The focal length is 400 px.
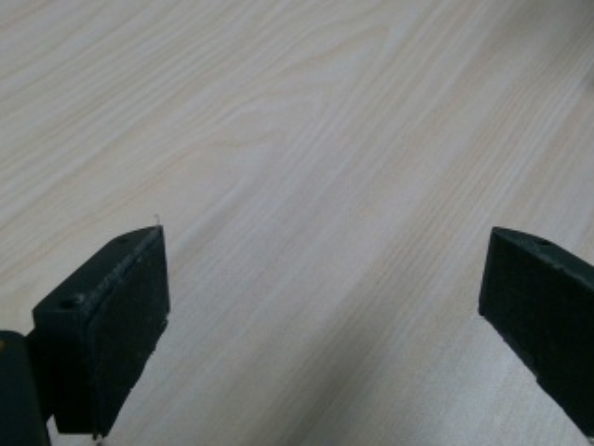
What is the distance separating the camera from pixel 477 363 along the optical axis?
0.14m

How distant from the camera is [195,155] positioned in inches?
7.00

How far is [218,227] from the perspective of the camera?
0.16 metres

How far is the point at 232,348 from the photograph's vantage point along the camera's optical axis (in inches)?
5.44

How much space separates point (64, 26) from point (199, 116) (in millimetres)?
107

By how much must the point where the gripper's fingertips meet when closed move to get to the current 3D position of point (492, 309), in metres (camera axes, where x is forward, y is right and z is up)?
(-0.020, 0.037, -0.013)

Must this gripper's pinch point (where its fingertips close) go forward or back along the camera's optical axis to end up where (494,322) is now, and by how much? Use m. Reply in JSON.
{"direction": "back", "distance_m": 0.020}

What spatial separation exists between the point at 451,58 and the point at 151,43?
0.524 ft

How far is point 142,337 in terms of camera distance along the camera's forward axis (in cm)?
8.1

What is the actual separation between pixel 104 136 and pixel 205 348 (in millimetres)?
110

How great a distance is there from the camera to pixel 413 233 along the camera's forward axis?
16.1cm

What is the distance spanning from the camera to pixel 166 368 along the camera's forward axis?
0.14m

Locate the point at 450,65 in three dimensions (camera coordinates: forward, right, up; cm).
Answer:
(20.7, 7.9, 8.1)

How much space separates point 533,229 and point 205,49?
0.18 m

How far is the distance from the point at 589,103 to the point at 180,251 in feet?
0.66

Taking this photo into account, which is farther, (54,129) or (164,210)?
(54,129)

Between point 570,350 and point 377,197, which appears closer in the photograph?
point 570,350

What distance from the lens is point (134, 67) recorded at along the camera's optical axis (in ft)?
0.67

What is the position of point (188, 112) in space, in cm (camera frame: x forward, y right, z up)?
(19.0, -5.2, 5.3)

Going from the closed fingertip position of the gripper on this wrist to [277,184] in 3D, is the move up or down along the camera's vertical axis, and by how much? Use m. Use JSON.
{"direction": "up", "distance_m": 0.023}

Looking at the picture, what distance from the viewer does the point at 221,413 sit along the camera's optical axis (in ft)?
0.42

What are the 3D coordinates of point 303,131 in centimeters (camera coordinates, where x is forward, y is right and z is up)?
(18.5, 0.3, 4.2)

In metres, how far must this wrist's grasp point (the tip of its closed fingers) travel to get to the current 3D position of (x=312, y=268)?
0.04

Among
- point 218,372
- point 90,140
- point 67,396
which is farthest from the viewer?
point 90,140

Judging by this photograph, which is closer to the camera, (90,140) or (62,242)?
(62,242)

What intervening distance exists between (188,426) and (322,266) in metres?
0.07

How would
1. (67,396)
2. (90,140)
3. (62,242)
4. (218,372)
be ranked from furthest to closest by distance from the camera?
(90,140), (62,242), (218,372), (67,396)
